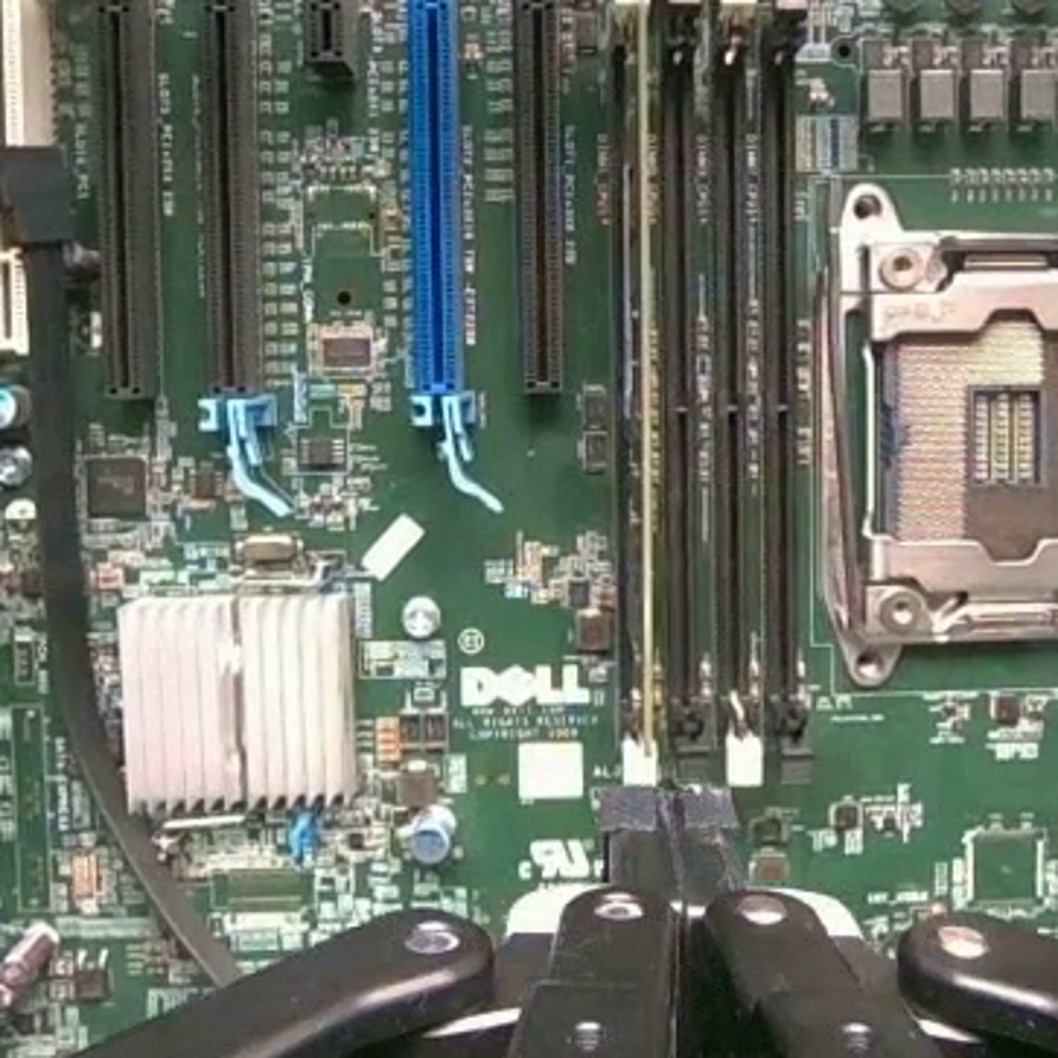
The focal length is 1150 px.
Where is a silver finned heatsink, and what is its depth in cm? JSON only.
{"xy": [234, 677], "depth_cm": 22.9}
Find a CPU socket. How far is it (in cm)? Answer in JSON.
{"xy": [998, 412], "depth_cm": 23.8}
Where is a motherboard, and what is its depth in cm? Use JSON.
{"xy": [657, 354], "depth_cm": 23.4}
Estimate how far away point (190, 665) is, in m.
0.23
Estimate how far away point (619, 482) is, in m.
0.24
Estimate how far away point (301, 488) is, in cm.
23.6
